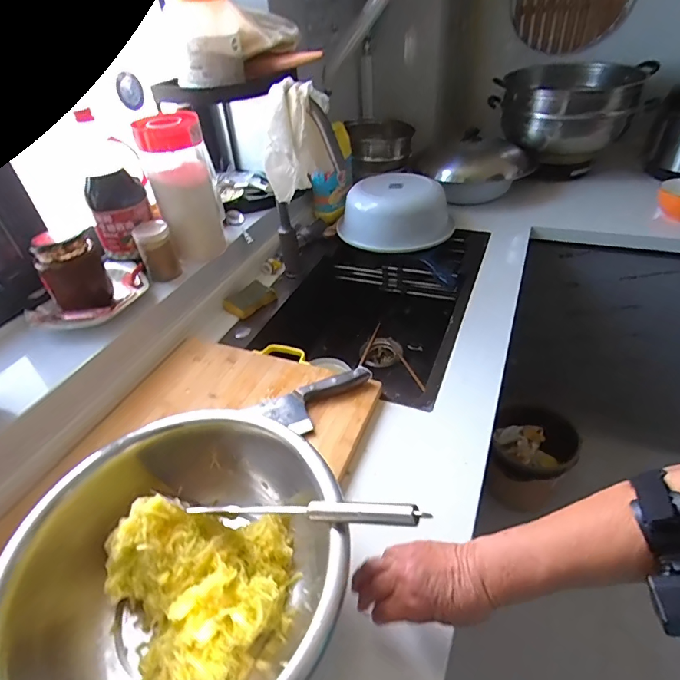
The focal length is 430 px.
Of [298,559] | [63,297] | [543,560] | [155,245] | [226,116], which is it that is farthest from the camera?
[226,116]

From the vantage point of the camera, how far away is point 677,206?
1071 mm

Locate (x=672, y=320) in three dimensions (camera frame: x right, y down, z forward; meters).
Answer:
(0.928, -0.055, 1.206)

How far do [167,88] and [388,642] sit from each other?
1050 millimetres

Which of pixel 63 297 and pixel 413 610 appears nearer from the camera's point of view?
pixel 413 610

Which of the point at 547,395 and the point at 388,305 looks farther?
the point at 547,395

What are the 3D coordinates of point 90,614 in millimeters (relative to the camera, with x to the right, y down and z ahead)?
(-277, 305, 481)

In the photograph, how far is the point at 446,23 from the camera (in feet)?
4.491

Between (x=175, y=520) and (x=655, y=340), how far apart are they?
1.378 metres

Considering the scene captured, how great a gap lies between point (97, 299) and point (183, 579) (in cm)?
49.4

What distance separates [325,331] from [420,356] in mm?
262

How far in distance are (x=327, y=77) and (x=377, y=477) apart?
129.0 centimetres

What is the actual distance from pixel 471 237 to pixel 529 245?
0.167 meters

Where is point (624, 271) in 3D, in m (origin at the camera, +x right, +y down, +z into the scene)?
(0.761, -0.184, 1.157)

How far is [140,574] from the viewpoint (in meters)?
0.454

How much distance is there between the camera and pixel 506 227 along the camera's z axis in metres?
1.283

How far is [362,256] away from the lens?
1.104 metres

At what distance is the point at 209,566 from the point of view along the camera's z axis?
448mm

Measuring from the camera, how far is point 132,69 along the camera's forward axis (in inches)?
36.89

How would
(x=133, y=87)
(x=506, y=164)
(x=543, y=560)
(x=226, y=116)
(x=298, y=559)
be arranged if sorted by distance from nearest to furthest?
(x=543, y=560) < (x=298, y=559) < (x=133, y=87) < (x=226, y=116) < (x=506, y=164)

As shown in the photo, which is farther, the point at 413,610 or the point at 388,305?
the point at 388,305

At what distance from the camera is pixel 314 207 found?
4.024ft

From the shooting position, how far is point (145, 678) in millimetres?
428
